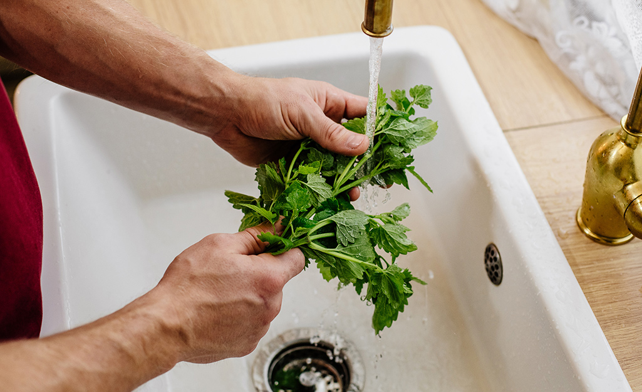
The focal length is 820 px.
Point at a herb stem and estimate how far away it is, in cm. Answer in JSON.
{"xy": [343, 256], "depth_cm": 73.5}
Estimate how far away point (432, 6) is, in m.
1.049
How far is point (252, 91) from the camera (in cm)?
84.8
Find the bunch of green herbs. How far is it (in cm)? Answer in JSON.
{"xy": [333, 210], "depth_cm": 75.6}
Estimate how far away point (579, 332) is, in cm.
71.9
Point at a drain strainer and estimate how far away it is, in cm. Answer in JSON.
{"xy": [493, 264], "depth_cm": 83.4}
